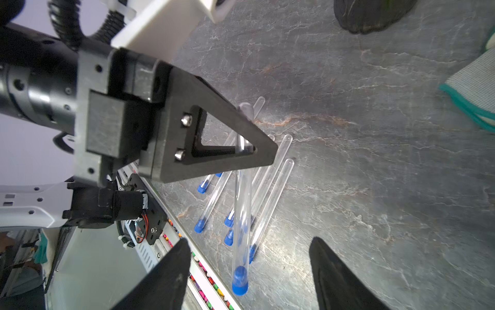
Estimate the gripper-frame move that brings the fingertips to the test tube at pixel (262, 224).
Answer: right: 1.9 cm, down: 12.9 cm, forward: 13.3 cm
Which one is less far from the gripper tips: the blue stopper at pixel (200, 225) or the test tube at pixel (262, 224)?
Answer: test tube
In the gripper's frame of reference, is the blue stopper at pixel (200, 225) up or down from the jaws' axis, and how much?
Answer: down: 16.9 cm
